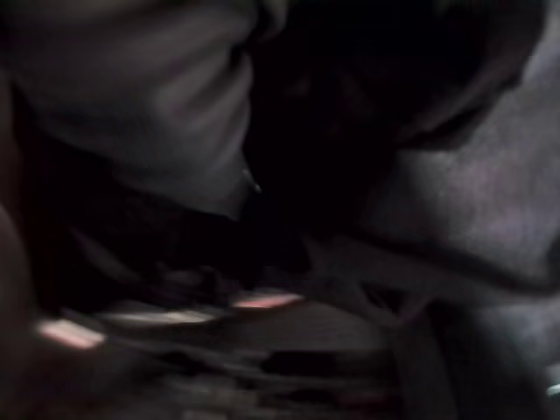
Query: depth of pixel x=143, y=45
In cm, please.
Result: 8.1 centimeters
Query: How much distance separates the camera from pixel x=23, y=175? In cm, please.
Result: 14.9 centimeters
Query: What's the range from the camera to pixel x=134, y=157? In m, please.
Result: 0.081 meters
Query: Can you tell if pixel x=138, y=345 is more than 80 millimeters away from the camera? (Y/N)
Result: Y
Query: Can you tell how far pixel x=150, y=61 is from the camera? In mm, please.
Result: 77 millimeters
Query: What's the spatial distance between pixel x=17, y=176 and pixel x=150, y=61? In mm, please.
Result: 124 millimeters
